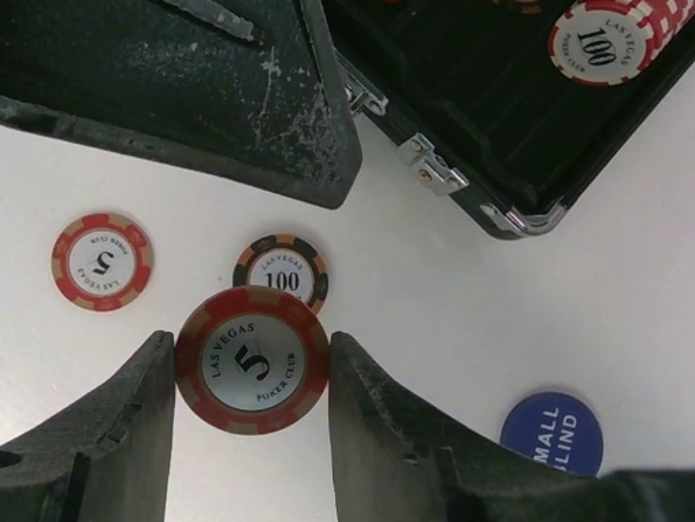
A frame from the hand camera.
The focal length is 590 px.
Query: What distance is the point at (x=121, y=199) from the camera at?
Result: 236mm
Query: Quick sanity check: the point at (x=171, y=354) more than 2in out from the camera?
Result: Yes
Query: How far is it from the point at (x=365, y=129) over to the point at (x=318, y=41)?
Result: 167mm
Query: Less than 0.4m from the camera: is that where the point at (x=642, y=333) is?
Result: Yes
